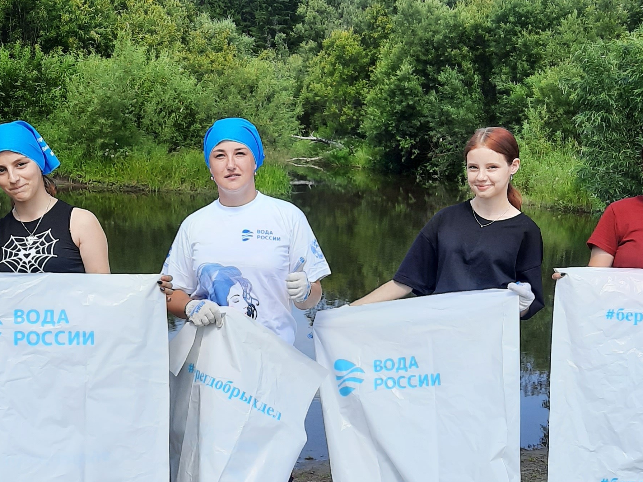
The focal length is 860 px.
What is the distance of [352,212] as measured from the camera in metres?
22.5

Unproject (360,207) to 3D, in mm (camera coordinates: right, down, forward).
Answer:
(1053, -887, 23701)

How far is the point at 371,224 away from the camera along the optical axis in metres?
20.1

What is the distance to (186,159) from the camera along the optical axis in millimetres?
27426

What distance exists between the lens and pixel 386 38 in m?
46.5

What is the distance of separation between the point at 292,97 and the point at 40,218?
114 ft

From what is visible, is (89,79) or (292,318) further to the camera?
(89,79)

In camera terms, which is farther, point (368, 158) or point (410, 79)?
point (368, 158)

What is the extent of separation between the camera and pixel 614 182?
1329cm

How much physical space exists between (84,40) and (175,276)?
1490 inches

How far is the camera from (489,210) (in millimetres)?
3386

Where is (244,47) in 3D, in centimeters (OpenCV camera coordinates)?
(-410, -1022, 4652)

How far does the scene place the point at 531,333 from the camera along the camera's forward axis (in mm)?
10350

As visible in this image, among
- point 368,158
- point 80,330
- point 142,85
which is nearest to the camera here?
point 80,330

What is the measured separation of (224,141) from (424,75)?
3213cm

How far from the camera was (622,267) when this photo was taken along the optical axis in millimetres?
3415

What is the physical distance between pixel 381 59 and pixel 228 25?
10808 mm

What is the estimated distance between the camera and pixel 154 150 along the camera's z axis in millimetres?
28081

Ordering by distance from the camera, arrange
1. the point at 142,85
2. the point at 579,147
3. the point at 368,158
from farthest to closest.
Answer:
the point at 368,158 > the point at 142,85 > the point at 579,147

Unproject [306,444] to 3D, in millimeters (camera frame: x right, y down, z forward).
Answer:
(-116, 1603, 6738)

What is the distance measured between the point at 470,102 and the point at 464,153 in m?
28.6

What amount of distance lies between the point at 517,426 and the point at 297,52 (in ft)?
196
